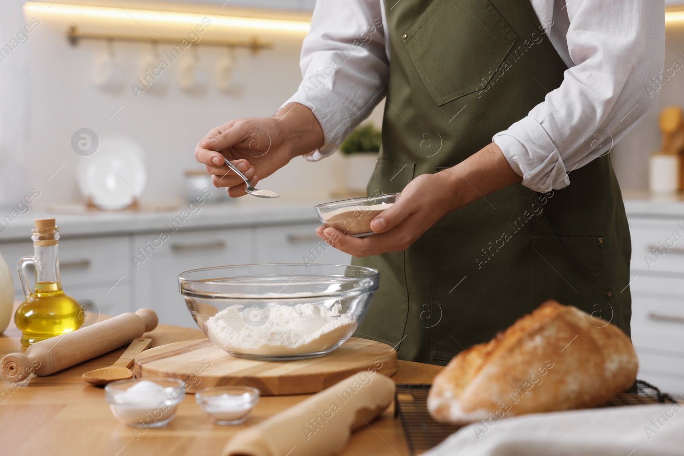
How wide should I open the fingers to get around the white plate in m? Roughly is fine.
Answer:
0.2
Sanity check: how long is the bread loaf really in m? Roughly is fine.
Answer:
0.2
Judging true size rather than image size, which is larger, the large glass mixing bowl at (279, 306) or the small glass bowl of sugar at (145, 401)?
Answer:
large glass mixing bowl
